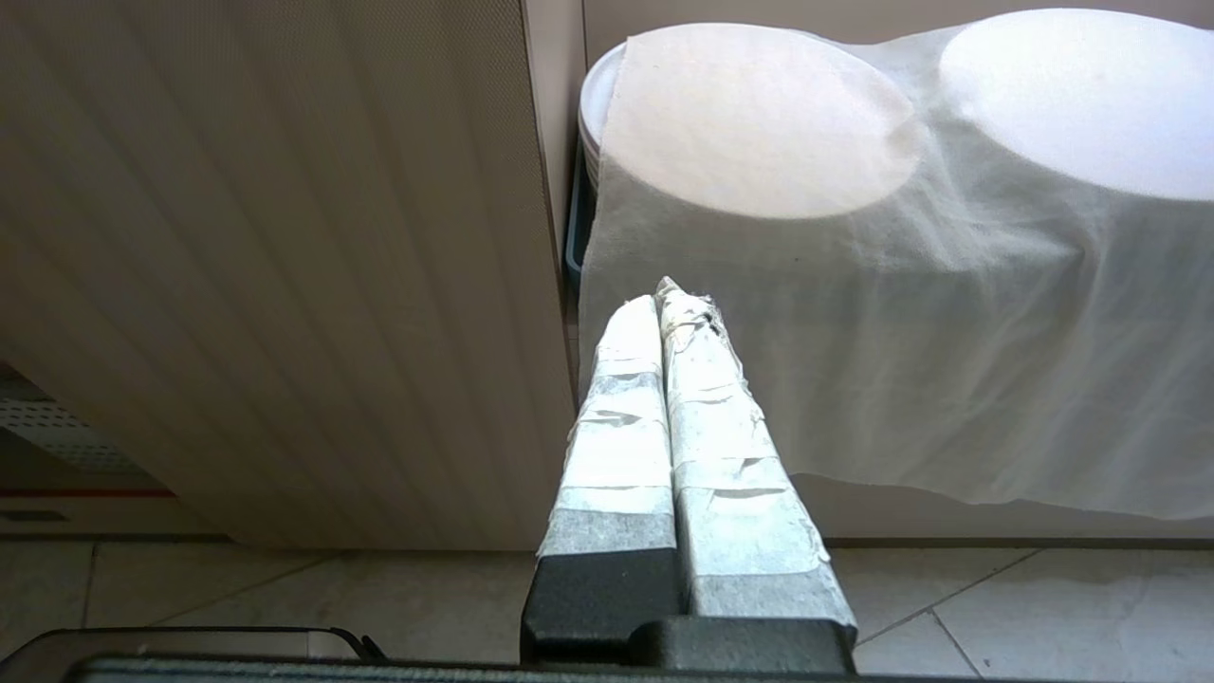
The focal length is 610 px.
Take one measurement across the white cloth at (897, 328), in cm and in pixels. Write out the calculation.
Physical span ≈ 38.1 cm
Endpoints: (897, 40), (897, 484)
Apparent span = 484 - 40 = 444 px
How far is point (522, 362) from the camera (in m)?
0.42
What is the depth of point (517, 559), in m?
0.72
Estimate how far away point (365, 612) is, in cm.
69.2
